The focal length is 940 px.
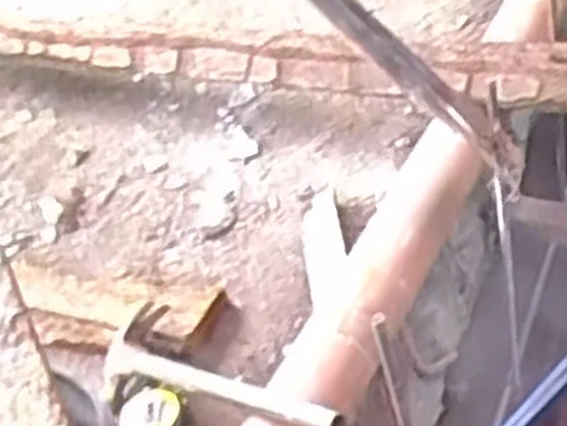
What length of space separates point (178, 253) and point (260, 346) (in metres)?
0.179

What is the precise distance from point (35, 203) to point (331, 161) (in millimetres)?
373

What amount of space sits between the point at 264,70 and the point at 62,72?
30.9cm

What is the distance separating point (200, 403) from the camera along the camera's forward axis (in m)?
0.967

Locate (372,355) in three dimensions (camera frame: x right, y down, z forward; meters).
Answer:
(0.087, 0.134, 0.892)

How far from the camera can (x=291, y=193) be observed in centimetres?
118.2

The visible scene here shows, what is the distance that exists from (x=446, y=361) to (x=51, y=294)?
0.445m

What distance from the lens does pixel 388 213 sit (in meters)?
1.048

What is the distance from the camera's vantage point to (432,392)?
112.1 centimetres

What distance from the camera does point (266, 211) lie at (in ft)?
3.850

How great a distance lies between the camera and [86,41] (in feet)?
4.307

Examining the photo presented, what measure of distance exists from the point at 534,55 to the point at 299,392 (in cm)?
49.1

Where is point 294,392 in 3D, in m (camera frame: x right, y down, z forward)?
(0.013, 0.158, 0.850)

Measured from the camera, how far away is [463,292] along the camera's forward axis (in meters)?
1.148

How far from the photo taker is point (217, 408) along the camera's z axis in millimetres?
959

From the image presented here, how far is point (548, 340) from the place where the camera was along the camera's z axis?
4.045 feet

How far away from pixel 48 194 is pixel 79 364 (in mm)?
283

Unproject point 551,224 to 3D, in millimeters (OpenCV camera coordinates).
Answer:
(350, 16, 1186)
